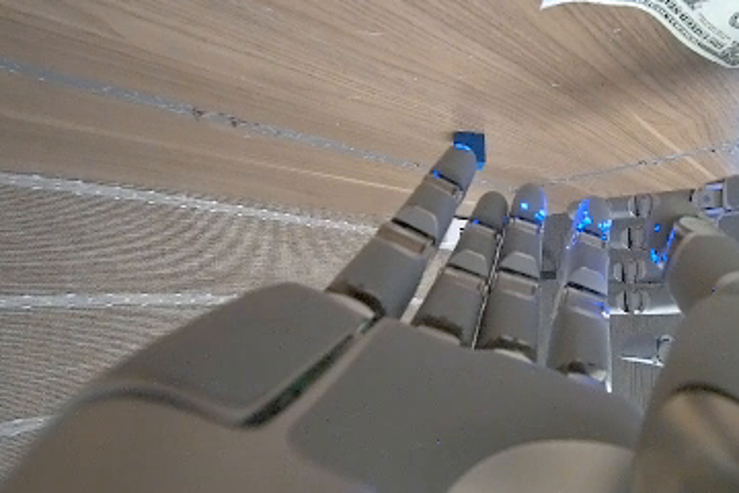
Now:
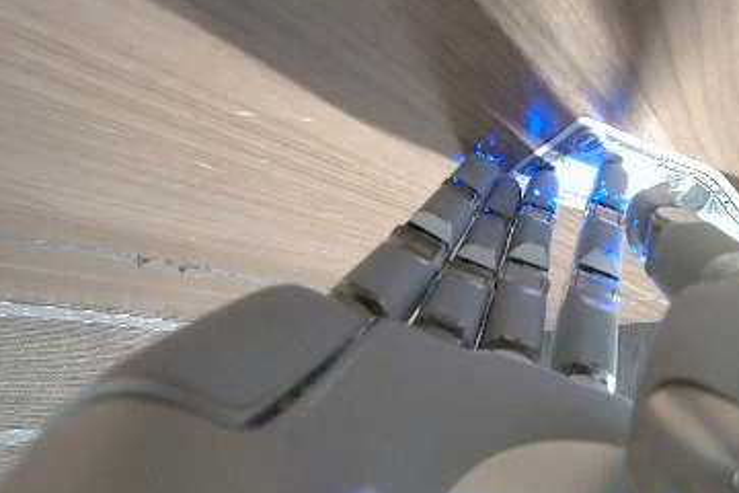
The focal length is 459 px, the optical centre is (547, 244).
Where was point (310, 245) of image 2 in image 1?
[351, 82]
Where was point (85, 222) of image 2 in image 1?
[145, 56]
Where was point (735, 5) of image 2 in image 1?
out of view
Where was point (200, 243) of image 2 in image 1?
[249, 83]
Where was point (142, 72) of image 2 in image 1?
out of view
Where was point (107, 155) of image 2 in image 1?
out of view
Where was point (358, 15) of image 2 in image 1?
out of view
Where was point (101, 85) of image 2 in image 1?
out of view
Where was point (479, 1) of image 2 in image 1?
out of view
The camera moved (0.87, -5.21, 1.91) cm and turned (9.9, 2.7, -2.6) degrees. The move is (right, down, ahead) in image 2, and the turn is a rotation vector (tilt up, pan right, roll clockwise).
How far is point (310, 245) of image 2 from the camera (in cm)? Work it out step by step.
In image 1: (351, 82)
Lens distortion: small, but non-square pixels can throw off triangulation
Estimated depth ≈ 28.8 cm
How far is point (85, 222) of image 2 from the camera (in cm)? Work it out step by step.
In image 1: (145, 56)
Lens distortion: small, but non-square pixels can throw off triangulation
Estimated depth ≈ 24.1 cm
